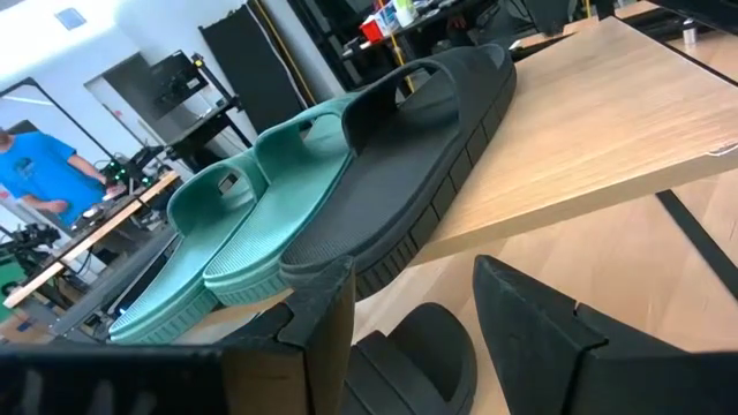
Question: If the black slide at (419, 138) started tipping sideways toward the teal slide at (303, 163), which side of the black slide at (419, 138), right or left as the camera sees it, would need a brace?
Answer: Left

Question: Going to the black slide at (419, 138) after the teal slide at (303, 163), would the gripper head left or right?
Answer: Right

